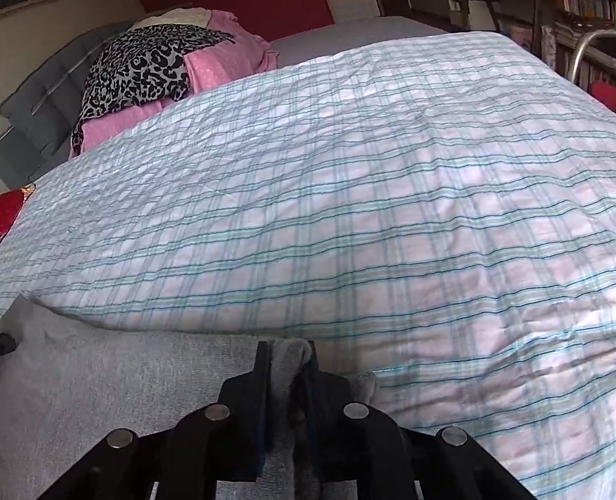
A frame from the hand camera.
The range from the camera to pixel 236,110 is 485 mm.
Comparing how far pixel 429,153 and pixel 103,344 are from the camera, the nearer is pixel 103,344.
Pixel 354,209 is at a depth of 246 mm.
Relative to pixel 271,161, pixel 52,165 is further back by 737 mm.
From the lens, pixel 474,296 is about 163 mm away.
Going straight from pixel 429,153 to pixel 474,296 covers 155 mm.
